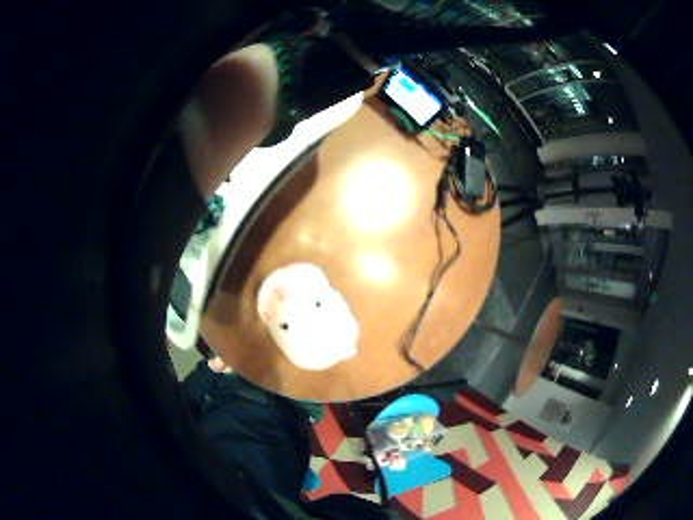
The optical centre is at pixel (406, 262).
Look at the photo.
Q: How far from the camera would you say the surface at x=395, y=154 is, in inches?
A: The estimated depth of the surface at x=395, y=154 from the camera is 11.6 in.
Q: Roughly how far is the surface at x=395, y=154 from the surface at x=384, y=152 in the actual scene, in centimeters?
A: The distance from the surface at x=395, y=154 to the surface at x=384, y=152 is 2.2 cm.
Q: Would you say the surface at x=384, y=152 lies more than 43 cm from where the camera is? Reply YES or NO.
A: NO
